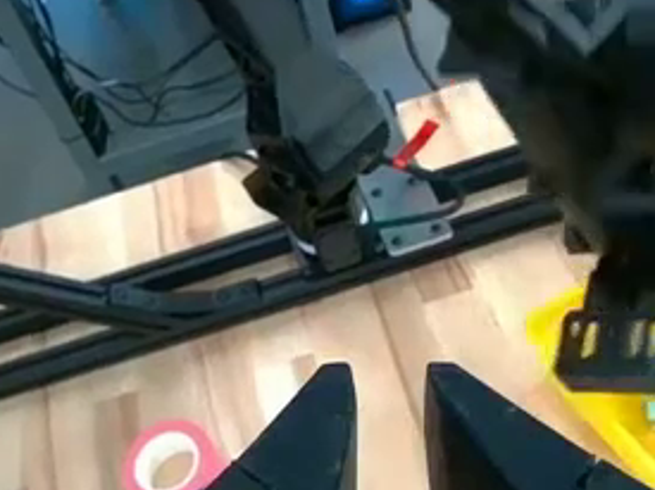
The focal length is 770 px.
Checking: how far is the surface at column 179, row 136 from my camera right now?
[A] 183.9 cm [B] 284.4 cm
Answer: A
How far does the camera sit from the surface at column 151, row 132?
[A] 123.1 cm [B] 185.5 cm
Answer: B
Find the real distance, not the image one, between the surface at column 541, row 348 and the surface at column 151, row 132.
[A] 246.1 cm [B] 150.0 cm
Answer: B
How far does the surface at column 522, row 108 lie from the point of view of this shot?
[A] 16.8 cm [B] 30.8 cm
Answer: B
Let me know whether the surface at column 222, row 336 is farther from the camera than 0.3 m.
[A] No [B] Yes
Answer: B
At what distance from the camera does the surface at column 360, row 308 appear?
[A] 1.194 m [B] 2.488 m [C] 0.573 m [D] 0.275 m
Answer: C
